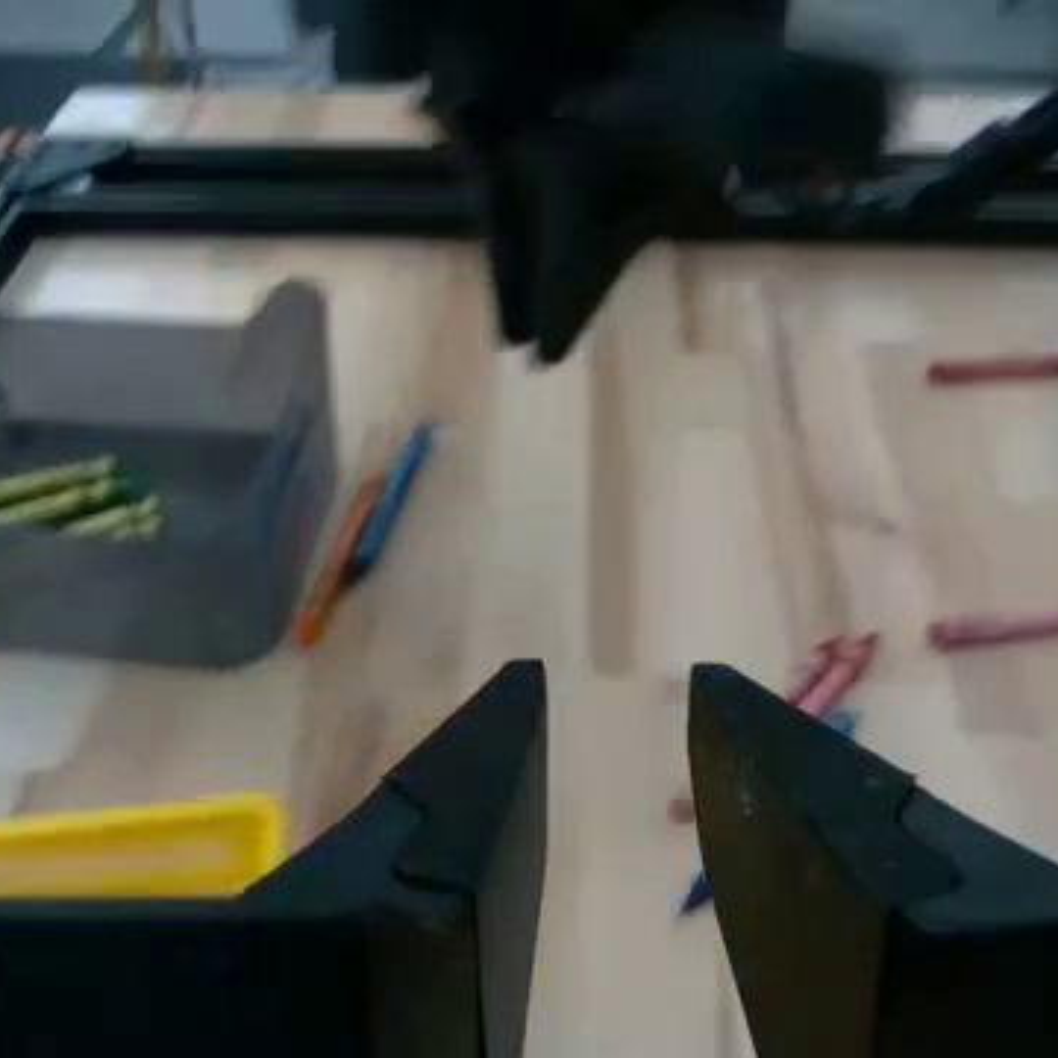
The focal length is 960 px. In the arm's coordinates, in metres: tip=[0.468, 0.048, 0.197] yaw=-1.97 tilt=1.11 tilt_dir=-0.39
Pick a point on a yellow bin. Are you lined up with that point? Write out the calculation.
Yellow bin: at (168, 850)
Spot straight below the gripper: below the image
Offset right in the image: about -0.113 m
Offset up in the image: about 0.055 m
Image right, in the arm's axes = (cos(yaw), sin(yaw)) = (cos(-1.97), sin(-1.97)) = (-0.389, -0.921)
Image up, in the arm's axes = (-sin(yaw), cos(yaw)) = (0.921, -0.389)
Move = offset right * image right + offset up * image up = -0.113 * (-0.389, -0.921) + 0.055 * (0.921, -0.389) = (0.095, 0.083) m
Goal = tip + move = (0.468, 0.048) + (0.095, 0.083) = (0.563, 0.131) m
Distance to move = sqrt(0.095^2 + 0.083^2) = 0.126 m
Lined up (within 0.02 m)? 0.126 >= 0.02, so no
